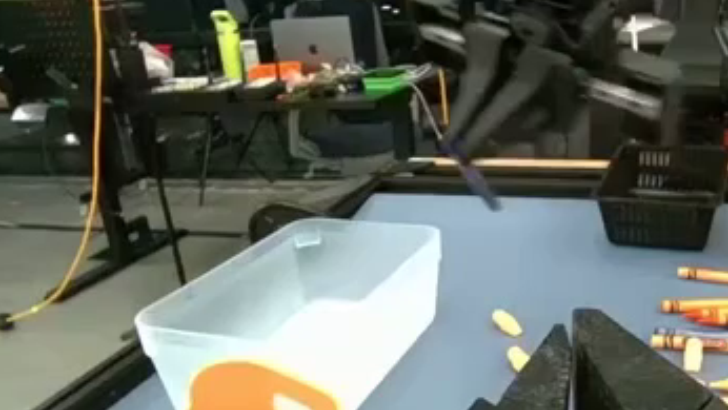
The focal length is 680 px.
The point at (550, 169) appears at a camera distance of 81 cm.
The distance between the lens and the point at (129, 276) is 301 cm.
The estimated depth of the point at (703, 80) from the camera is 61 cm.
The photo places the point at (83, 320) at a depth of 263 cm.
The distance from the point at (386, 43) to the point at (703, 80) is 207 cm.
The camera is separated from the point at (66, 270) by 317 cm.
